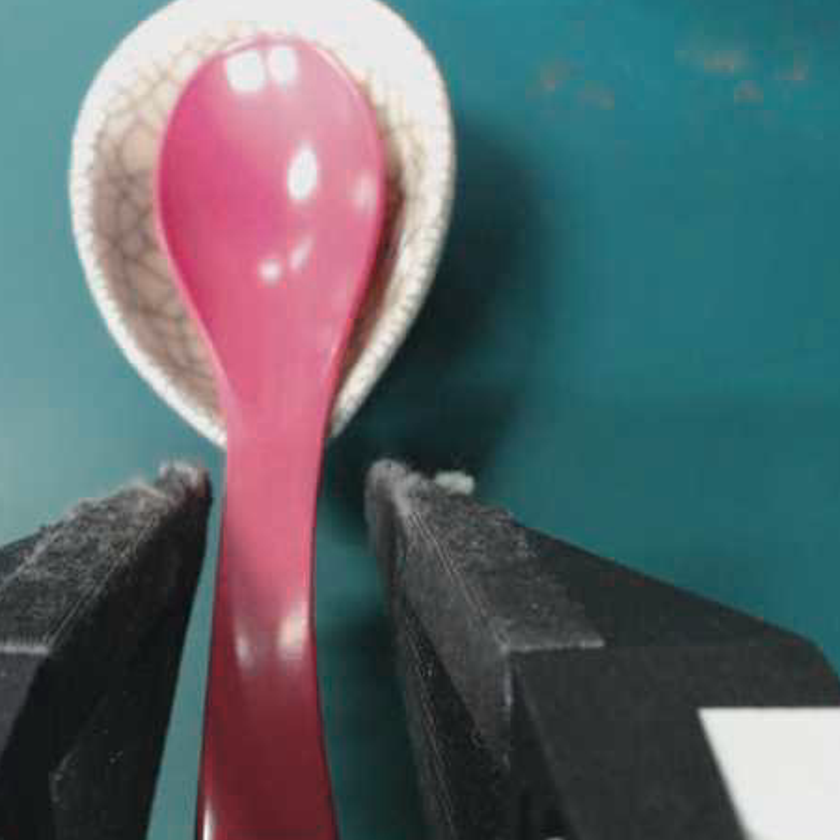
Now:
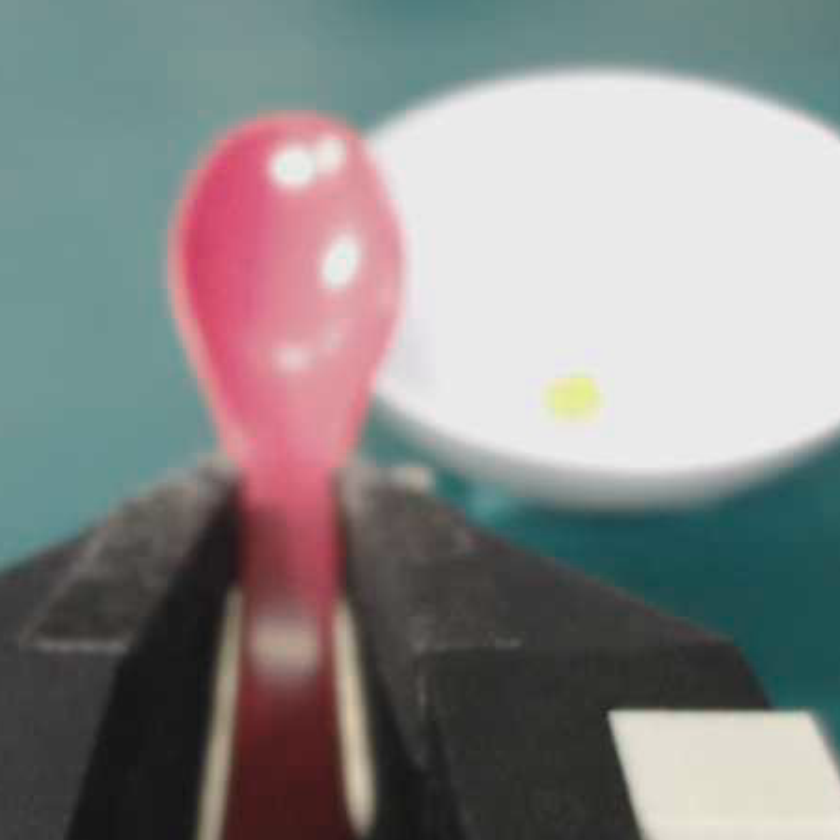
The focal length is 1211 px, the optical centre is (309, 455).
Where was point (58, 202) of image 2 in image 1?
out of view
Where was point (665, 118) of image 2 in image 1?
out of view
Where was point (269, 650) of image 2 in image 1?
moved
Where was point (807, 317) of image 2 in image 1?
out of view
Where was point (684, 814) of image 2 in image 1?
on the gripper
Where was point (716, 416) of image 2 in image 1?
out of view
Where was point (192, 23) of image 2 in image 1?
out of view
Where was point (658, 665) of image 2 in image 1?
on the gripper
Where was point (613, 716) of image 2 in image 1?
on the gripper
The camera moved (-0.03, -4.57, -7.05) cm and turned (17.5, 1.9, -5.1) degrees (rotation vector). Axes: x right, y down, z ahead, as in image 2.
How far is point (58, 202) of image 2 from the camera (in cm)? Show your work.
Same point in image 1: out of view, so can't triangulate
Depth: about 45.3 cm
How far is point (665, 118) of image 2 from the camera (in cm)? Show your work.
Same point in image 1: out of view, so can't triangulate
Depth: about 35.9 cm
